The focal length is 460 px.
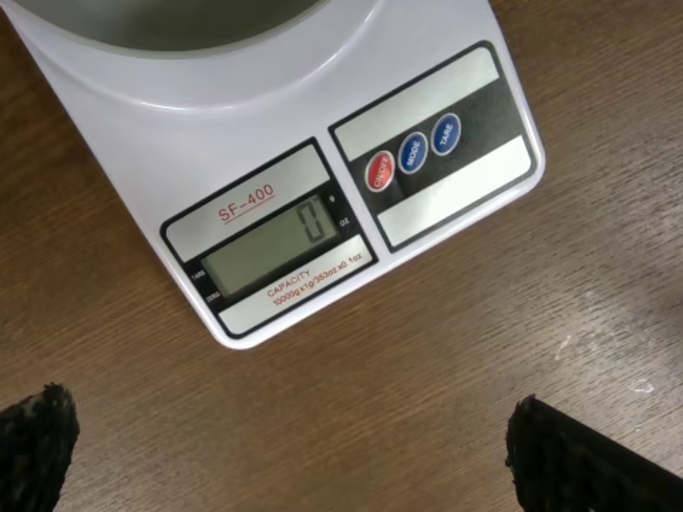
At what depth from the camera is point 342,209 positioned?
0.181 meters

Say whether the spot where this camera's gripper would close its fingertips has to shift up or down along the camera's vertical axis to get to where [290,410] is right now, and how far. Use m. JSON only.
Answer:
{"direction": "down", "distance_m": 0.037}

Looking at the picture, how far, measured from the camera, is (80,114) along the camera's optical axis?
153 mm

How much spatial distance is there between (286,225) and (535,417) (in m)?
0.112

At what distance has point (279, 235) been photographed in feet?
0.584

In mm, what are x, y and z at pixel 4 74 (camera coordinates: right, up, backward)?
(-135, 73, -172)

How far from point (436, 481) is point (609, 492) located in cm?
16.9

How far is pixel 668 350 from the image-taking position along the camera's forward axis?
0.231 meters

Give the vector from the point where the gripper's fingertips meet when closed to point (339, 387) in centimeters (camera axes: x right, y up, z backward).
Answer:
(0.8, -2.6, -11.7)

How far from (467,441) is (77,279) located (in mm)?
193

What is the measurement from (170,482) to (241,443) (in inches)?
1.51

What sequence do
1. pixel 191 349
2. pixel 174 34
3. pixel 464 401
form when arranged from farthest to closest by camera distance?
pixel 464 401 → pixel 191 349 → pixel 174 34

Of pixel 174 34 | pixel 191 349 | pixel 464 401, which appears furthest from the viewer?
pixel 464 401

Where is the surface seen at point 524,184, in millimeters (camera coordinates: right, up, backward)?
(73, 29, -192)

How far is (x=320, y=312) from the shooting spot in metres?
0.205

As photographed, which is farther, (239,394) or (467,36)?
(239,394)

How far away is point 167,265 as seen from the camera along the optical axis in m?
0.172

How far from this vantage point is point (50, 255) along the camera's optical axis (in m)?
0.185

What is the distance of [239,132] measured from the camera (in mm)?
165

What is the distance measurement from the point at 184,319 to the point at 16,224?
8.0cm

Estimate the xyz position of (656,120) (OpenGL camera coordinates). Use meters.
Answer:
(0.137, 0.059, -0.213)

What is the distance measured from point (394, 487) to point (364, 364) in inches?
2.54

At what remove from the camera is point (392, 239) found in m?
0.188

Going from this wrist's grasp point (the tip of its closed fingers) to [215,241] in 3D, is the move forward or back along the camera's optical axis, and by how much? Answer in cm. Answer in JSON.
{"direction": "forward", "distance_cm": 7.9}

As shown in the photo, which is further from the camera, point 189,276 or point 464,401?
point 464,401

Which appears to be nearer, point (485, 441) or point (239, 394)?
point (239, 394)

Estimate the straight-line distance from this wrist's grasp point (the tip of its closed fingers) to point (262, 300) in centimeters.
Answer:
9.3
